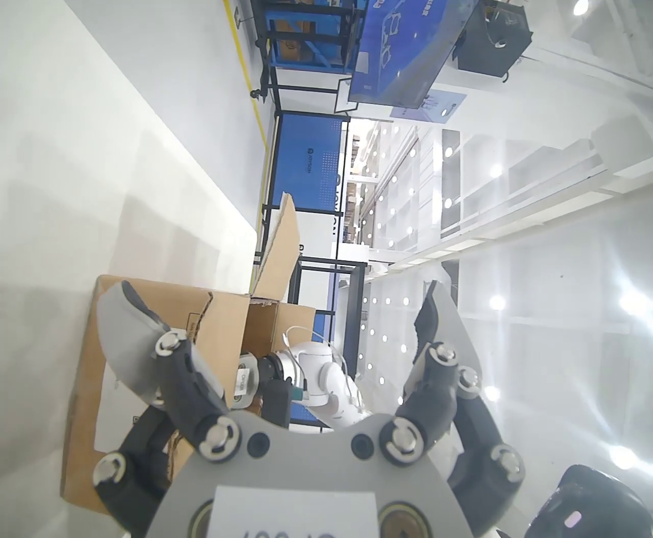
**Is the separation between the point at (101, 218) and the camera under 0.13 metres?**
nope

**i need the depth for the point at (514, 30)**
about 2.11 metres

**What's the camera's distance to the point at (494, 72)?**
about 2.61 metres

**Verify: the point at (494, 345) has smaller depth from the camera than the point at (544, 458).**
nope

